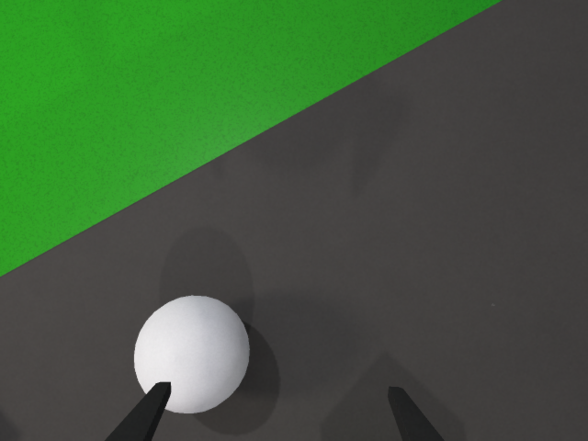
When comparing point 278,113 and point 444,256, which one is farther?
point 278,113

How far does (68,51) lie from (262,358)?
1383 millimetres

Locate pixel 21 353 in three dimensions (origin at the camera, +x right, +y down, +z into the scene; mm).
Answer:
(-164, 80, 248)

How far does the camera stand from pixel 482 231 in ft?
0.770

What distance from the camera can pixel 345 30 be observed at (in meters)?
1.189

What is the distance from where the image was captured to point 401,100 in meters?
0.256

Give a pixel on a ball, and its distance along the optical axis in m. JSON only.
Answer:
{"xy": [193, 353], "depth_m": 0.183}

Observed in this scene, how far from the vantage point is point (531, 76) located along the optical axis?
251 millimetres

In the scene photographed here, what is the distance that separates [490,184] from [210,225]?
168mm

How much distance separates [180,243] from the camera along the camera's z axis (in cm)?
25.2

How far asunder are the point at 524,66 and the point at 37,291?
0.331m

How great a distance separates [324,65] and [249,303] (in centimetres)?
105.9

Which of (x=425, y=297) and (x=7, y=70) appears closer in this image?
(x=425, y=297)

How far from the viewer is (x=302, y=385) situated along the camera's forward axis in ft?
0.746

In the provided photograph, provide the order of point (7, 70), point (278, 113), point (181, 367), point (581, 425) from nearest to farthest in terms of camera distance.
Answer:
1. point (181, 367)
2. point (581, 425)
3. point (278, 113)
4. point (7, 70)

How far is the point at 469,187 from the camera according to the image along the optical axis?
241mm

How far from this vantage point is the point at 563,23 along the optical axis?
10.07 inches

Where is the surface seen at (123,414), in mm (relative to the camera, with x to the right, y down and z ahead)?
(-97, 111, 234)
